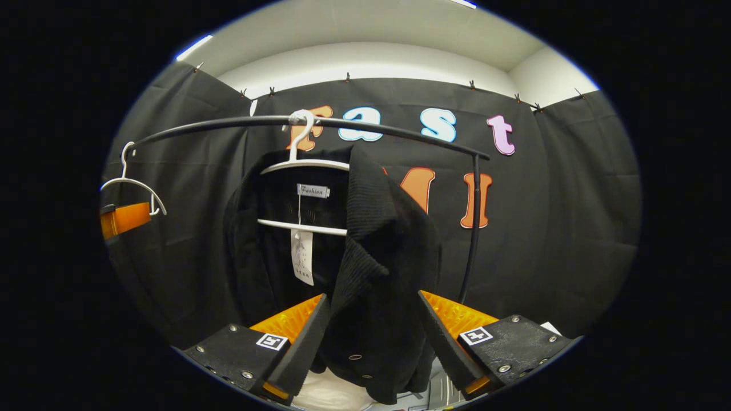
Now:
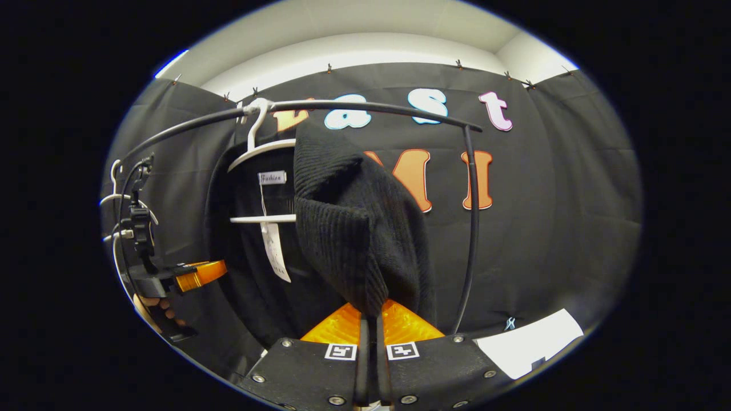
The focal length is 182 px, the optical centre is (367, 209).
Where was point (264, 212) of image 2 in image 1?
[298, 220]
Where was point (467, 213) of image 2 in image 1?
[465, 231]
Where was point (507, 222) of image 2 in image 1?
[501, 241]
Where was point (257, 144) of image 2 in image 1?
[299, 156]
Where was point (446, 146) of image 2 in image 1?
[451, 167]
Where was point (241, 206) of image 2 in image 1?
[271, 210]
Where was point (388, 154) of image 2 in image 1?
[396, 170]
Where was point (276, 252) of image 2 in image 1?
[305, 257]
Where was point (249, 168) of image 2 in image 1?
[286, 175]
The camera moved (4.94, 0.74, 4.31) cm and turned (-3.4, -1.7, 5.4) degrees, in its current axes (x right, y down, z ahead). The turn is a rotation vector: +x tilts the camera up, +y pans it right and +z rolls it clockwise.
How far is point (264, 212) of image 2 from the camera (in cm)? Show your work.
Same point in image 1: (298, 220)
Lens distortion: too large to triangulate
Depth: about 22.5 cm
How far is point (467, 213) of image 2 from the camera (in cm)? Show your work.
Same point in image 1: (465, 231)
Lens distortion: too large to triangulate
Depth: about 80.8 cm
